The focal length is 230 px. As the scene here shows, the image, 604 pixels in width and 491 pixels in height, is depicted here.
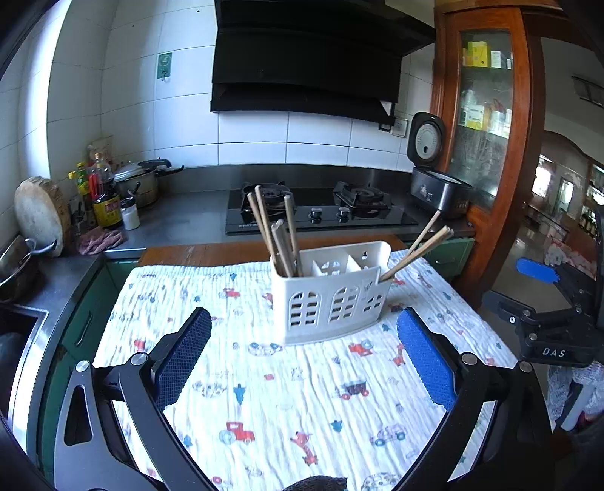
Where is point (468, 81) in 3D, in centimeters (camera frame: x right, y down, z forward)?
(92.1, -91.5, 81.7)

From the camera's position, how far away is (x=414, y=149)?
1.029 meters

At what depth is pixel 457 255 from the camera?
36.62 inches

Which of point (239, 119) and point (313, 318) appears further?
point (239, 119)

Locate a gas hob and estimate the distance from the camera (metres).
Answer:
(317, 212), 0.829 metres

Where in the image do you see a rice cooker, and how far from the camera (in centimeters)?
(434, 181), 93.1 centimeters

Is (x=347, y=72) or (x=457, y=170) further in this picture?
(x=457, y=170)

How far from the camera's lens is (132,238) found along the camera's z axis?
624 mm

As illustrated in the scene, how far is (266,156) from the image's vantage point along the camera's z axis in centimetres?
106.5

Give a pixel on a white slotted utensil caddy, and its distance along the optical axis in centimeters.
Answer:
(328, 298), 32.2 centimeters

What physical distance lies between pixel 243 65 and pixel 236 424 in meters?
1.115

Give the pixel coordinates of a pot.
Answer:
(140,181)

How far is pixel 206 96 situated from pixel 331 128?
63.0cm

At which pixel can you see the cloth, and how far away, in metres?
(287, 393), 0.279 metres

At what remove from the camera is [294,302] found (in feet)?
1.020

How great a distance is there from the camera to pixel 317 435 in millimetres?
224

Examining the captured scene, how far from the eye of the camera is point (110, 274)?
58.1 centimetres

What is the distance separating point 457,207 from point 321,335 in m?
0.966

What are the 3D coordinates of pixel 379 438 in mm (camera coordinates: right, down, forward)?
(99, 255, 215)

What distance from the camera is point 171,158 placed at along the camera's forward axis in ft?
3.076

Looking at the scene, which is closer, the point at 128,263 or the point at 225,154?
the point at 128,263

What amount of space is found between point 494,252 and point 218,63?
153.1 centimetres

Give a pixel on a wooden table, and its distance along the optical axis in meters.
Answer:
(211, 251), 0.586 meters
